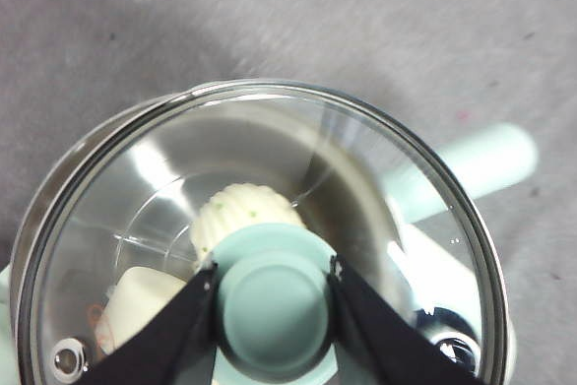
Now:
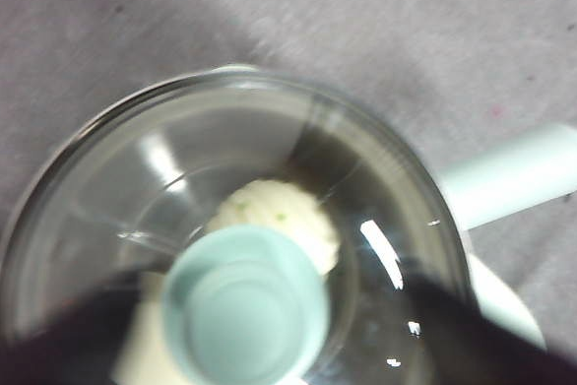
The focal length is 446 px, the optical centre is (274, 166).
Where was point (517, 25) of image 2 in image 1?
[478, 36]
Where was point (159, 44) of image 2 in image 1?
[149, 67]
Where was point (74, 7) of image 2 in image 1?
[72, 37]
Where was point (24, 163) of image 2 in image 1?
[28, 179]
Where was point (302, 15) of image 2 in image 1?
[279, 35]
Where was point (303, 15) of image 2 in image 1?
[280, 35]
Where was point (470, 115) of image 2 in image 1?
[437, 120]
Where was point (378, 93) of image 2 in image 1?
hidden
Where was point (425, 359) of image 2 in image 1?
on the gripper
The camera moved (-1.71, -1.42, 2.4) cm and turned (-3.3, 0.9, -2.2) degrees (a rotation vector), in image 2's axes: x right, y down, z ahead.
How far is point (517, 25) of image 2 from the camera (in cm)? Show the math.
Same point in image 1: (478, 36)
Lens distortion: small
Without the rotation = (478, 36) rotated by (3.3, -0.9, 2.2) degrees = (479, 17)
Parallax in x = 479 − 517 = -38 px
Pixels from centre = 479 − 274 = 205 px
Depth = (focal length × move right − pixels from centre × move ahead) ÷ parallax = (446 × (-1.71) − 205 × 2.4) ÷ (-38) = (-762.66 − 492) ÷ (-38) = -1254.66 ÷ (-38) = 33.0 cm
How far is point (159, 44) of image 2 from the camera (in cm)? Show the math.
Same point in image 1: (149, 67)
Lens distortion: small
Without the rotation = (149, 67) rotated by (3.3, -0.9, 2.2) degrees = (144, 34)
Parallax in x = 144 − 159 = -15 px
Pixels from centre = 144 − 274 = -130 px
Depth = (focal length × move right − pixels from centre × move ahead) ÷ parallax = (446 × (-1.71) − (-130) × 2.4) ÷ (-15) = (-762.66 − (-312)) ÷ (-15) = -450.66 ÷ (-15) = 30.0 cm
